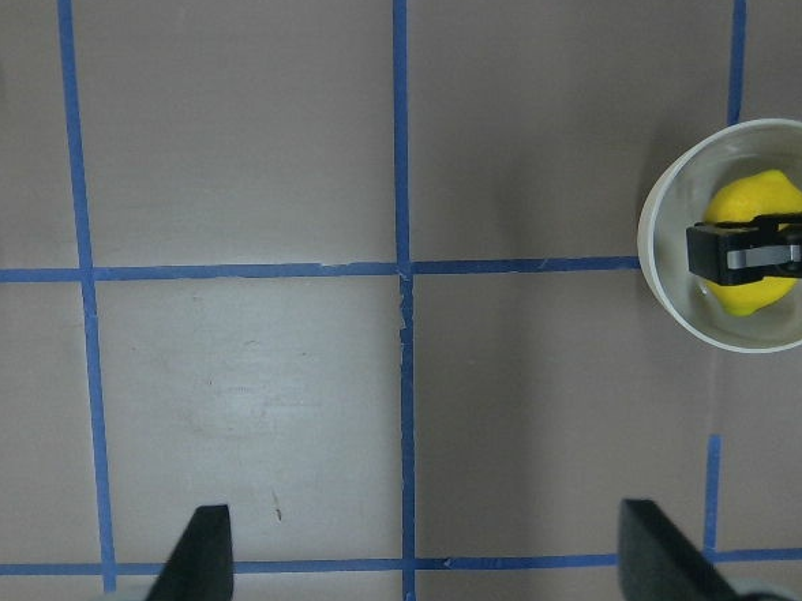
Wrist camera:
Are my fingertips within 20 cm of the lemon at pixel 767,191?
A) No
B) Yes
A) No
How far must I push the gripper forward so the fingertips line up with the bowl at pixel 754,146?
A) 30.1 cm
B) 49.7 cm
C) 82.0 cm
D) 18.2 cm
A) 30.1 cm
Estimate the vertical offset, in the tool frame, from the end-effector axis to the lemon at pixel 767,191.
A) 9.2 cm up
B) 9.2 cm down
A) 9.2 cm up
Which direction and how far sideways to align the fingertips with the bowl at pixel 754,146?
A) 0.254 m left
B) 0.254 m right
B) 0.254 m right
